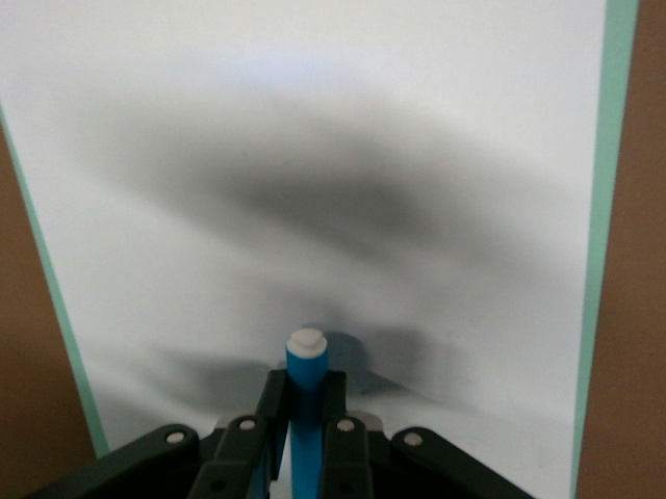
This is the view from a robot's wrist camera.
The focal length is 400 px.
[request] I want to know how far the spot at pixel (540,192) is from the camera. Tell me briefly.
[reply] Maybe 147 millimeters.
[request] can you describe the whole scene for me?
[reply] a white surface with pale green strips down its sides fills most of the view, with brown areas to the left and right. at the bottom, black gripper fingers hold a blue pen-like object with a white end. soft grey shadows fall across the white surface.
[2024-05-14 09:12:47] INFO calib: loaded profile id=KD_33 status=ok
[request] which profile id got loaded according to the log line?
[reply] KD_33
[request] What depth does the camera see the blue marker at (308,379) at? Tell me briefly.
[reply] The blue marker at (308,379) sits about 149 millimeters away.
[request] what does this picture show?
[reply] a black gripper is holding a blue, white-tipped stick in front of a white sheet edged with green tape.
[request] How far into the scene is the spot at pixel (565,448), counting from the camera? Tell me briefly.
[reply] Maybe 177 millimeters.
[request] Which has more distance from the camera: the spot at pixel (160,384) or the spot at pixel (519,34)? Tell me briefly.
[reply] The spot at pixel (160,384), I'd say.
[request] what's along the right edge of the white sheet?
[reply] a strip of green tape
